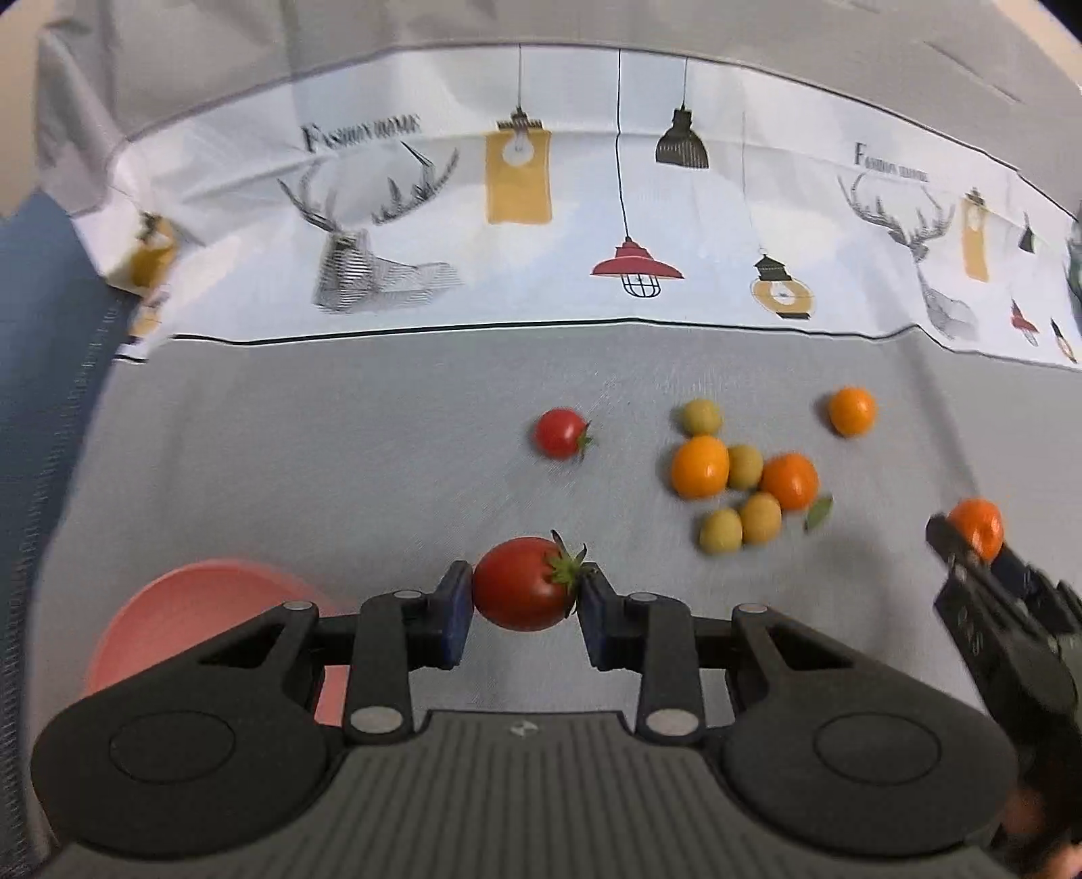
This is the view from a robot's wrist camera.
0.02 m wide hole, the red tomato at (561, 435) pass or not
no
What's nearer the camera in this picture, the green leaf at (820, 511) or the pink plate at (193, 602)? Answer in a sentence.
The pink plate is in front.
